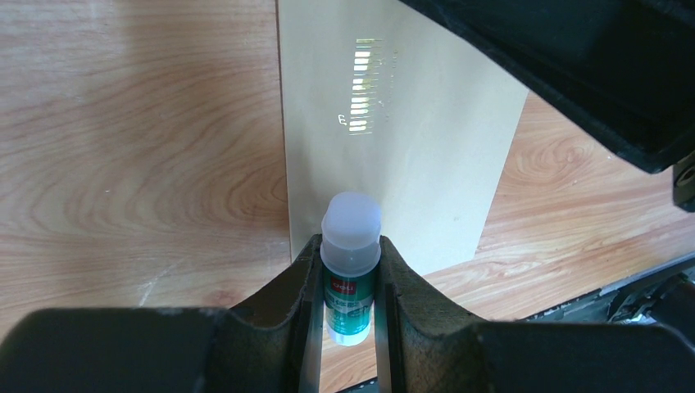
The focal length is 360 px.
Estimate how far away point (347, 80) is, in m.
0.118
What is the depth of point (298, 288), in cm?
9.0
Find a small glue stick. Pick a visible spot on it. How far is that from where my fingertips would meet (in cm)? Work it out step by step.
Where the fingertips would meet: pixel (350, 241), depth ≈ 14.9 cm
Small glue stick: pixel (351, 224), depth ≈ 9.9 cm
Forward = object depth − fingertip depth = 9.9 − 14.9 = -5.0 cm
Right of the fingertips ≈ 0.1 cm
Down from the fingertips ≈ -1.0 cm
Distance = √(forward² + right² + down²) = √((-5.0)² + 0.1² + (-1.0)²) = 5.1 cm
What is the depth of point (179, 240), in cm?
12.4
